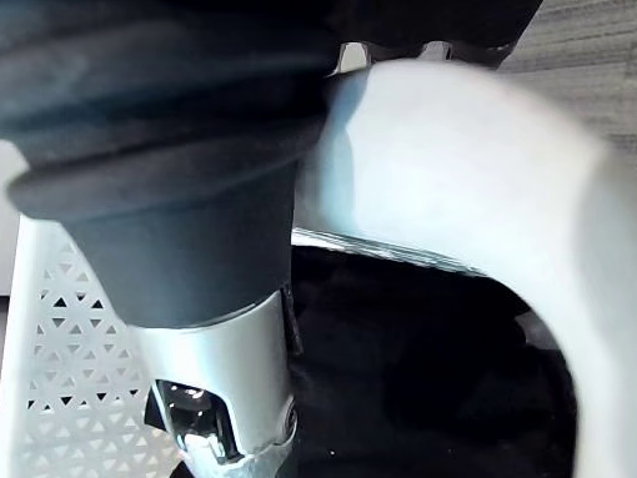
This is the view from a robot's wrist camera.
How far back from the lens is the point at 5,434? Use a full sentence. The depth of the point at 5,434 is 15.7 cm.
Could you work out the distance between the point at 61,418 and the point at 547,230? Use a full sentence. From the point at 61,418 to the point at 547,230 it is 21.4 cm.
For this image, determine the depth of the point at 547,230. Use a full sentence. The point at 547,230 appears at a camera distance of 6.4 cm.
Length of the straight line joining the point at 216,21 and the point at 500,209? Use a full sentence. Measured in 3D, the distance from the point at 216,21 to the point at 500,209 is 4.3 cm.
Distance, the point at 296,345 to the point at 256,106? Use a full sentence. Going straight from the point at 296,345 to the point at 256,106 covers 4.7 cm.
the camera and the point at 296,345 less than 4 cm apart? True or false? false
What's the additional depth of the point at 61,418 compared with the point at 500,209? Use a full sentence. Relative to the camera, the point at 61,418 is deeper than the point at 500,209 by 12.7 cm.
